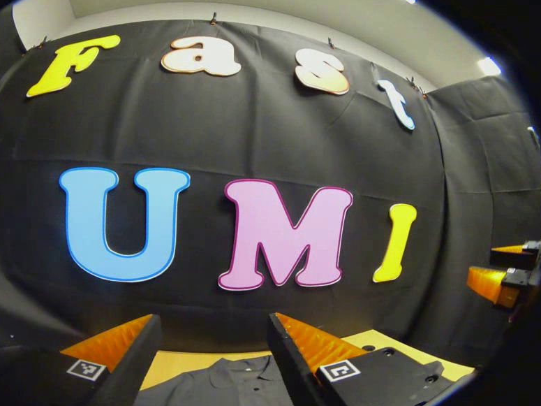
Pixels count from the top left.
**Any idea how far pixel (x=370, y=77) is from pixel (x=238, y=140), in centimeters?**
Pixel (x=370, y=77) and pixel (x=238, y=140) sit about 71.1 centimeters from each other.

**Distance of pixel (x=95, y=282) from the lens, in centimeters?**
Seen from the camera, pixel (x=95, y=282) lies at a depth of 39.5 centimeters.

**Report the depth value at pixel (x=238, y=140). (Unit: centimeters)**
From where the picture was taken, pixel (x=238, y=140) is about 53.1 centimeters away.

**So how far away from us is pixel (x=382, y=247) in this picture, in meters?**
Pixel (x=382, y=247) has a depth from the camera of 0.652 meters.

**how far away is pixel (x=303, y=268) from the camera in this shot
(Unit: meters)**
Pixel (x=303, y=268) appears at a camera distance of 0.563 meters.

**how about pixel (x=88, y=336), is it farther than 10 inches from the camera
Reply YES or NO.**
YES

